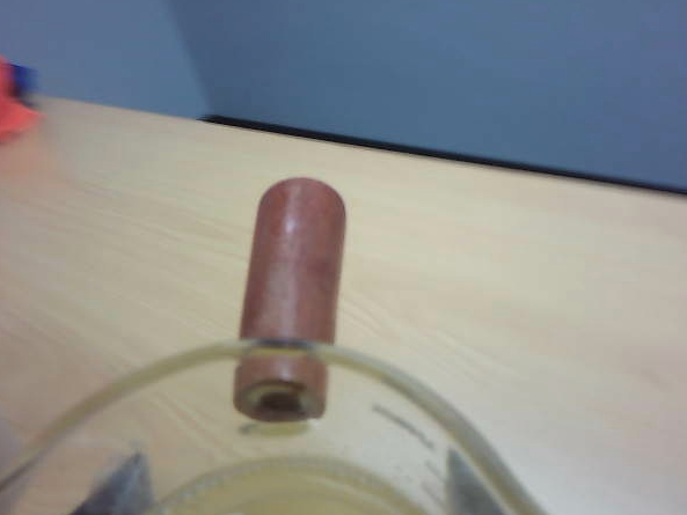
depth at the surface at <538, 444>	12 inches.
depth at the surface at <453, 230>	18 inches.
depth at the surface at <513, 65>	57 inches.
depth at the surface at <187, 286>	18 inches.
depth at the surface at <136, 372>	15 inches.
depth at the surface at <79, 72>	81 inches.
